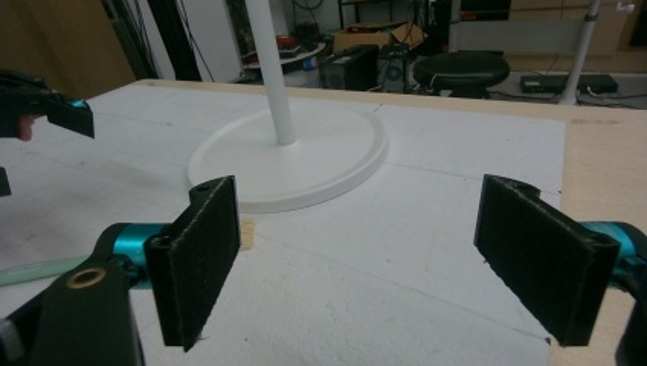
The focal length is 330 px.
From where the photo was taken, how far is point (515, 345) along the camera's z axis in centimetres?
15.6

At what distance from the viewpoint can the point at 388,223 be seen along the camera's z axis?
238 mm

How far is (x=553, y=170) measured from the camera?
0.851ft

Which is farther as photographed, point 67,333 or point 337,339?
point 337,339

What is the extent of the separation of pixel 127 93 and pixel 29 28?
4.578 feet

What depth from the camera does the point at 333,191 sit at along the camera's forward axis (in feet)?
0.888

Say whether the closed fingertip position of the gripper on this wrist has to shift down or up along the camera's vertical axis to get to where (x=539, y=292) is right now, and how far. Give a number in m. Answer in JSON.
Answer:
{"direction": "down", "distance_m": 0.019}

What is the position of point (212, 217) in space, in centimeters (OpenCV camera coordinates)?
(-2.9, 0.9, 8.6)

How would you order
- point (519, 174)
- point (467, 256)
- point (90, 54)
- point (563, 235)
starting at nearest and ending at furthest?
point (563, 235)
point (467, 256)
point (519, 174)
point (90, 54)

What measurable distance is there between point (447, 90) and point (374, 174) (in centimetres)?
95.7

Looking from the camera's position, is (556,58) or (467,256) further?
(556,58)

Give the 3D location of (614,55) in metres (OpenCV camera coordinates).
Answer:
(1.759, -0.767, 1.993)

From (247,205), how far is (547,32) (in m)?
1.906

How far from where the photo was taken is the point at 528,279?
0.081 m

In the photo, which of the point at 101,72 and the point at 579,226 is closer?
the point at 579,226

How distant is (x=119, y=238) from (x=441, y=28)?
307.0cm

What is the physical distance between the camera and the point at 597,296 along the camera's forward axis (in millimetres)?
66

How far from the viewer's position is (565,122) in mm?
317

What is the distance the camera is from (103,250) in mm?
72

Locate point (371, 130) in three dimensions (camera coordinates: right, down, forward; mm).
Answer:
(49, -53, 340)

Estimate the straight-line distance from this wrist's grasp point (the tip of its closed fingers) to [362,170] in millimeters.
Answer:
173

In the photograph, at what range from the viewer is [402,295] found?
18.8 cm

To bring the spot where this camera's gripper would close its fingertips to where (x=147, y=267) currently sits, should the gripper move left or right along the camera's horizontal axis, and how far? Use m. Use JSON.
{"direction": "left", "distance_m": 0.045}

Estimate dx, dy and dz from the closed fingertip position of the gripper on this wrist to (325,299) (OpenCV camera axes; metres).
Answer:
(-0.007, 0.062, 0.080)

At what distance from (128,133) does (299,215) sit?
0.349 m

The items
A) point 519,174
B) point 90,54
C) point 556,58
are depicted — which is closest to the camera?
point 519,174

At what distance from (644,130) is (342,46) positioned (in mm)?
2602
